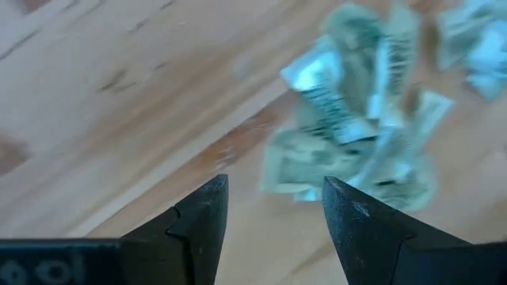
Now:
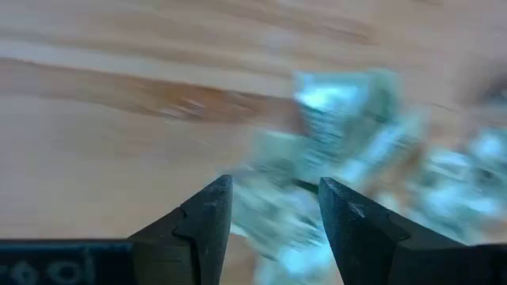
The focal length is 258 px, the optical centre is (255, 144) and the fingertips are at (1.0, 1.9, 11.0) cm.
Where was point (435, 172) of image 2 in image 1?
[455, 35]
